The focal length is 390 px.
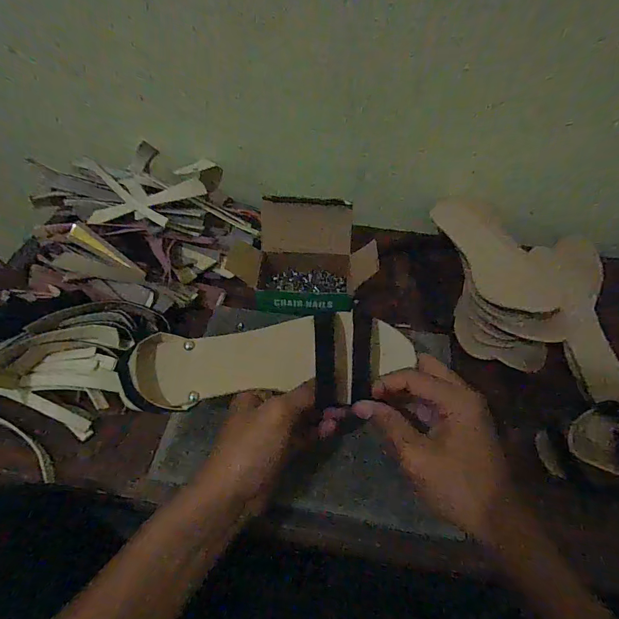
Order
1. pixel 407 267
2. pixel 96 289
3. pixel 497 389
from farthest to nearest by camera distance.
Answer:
1. pixel 407 267
2. pixel 96 289
3. pixel 497 389

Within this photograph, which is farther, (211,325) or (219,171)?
(219,171)

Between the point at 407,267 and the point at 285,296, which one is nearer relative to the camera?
the point at 285,296

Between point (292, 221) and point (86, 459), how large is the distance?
0.36 meters

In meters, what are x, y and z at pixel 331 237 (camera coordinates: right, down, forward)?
(0.030, -0.096, 0.513)

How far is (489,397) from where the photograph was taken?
0.43 meters

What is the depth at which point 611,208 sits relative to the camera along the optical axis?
509 millimetres

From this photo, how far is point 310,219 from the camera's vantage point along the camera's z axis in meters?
0.51

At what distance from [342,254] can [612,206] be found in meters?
0.36

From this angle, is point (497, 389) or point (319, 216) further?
point (319, 216)

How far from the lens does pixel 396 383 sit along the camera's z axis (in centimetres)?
29.8

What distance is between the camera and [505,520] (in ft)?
1.17

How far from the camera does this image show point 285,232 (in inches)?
20.05

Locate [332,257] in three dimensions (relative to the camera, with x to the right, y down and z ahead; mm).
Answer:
(31, -70, 520)

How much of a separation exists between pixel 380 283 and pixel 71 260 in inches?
16.34

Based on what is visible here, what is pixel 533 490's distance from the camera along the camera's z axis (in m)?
0.38

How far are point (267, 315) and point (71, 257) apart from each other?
0.27m

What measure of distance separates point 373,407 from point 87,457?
11.81 inches

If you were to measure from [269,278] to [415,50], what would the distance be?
44.4cm

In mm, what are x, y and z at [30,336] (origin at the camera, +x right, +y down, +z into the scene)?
(-289, 27, 400)

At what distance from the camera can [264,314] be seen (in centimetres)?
47.7

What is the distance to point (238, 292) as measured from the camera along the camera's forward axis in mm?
498

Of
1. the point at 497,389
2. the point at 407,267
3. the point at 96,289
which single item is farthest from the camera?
the point at 407,267
